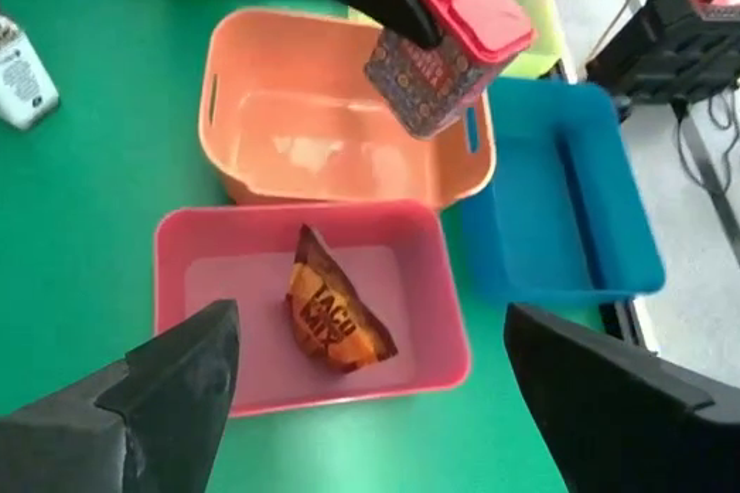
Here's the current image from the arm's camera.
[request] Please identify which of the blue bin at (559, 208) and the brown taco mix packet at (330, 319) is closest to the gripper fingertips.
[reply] the brown taco mix packet
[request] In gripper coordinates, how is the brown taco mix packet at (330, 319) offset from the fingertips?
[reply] 12 mm left; 85 mm down; 145 mm forward
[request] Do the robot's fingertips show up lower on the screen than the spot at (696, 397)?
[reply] no
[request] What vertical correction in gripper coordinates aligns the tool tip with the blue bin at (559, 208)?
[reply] 64 mm down
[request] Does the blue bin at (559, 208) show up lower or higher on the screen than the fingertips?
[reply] higher
